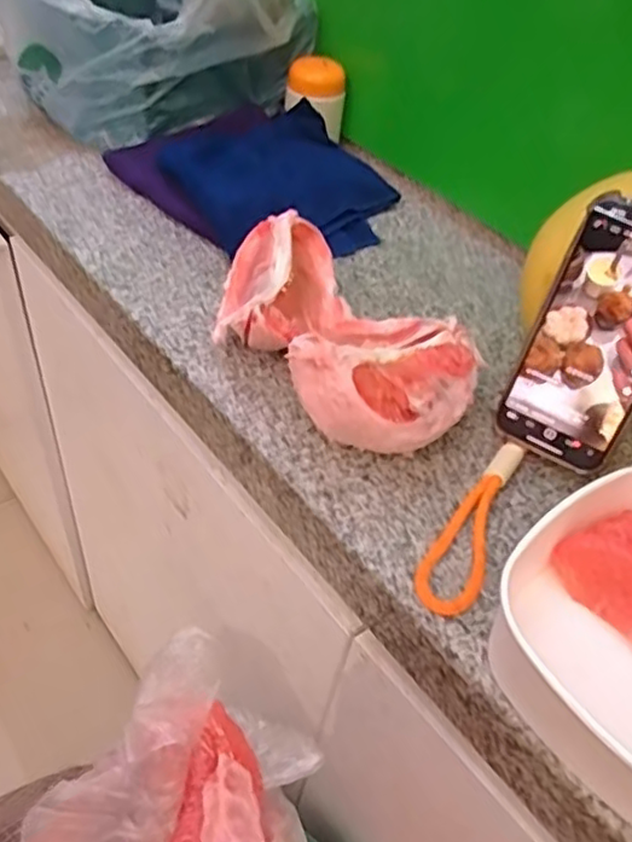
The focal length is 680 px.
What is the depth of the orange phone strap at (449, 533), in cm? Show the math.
Endpoints: (504, 443), (446, 618)
True size ~ 10.4 cm
Size in the image = sqrt((504 - 446)**2 + (618 - 443)**2) = 184 px
Distance = focal length * true size / size in the image = 680 * 10.4 / 184 = 38.4 cm
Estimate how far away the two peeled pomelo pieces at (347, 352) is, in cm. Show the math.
Endpoints: (231, 262), (463, 416)
True size ~ 17.9 cm
Size in the image = sqrt((463 - 231)**2 + (416 - 262)**2) = 278 px
Distance = focal length * true size / size in the image = 680 * 17.9 / 278 = 43.8 cm
